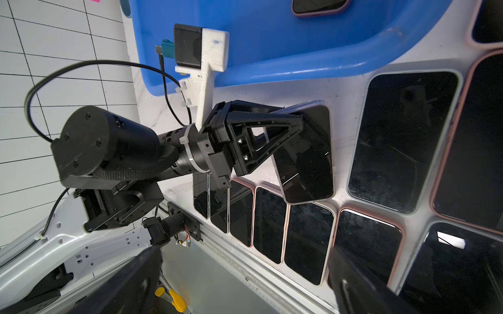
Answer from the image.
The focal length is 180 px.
(1) fingers -> the phone located at (409, 100): lateral, vertical, depth?
Solution: 17.3 cm right / 5.5 cm up / 13.2 cm forward
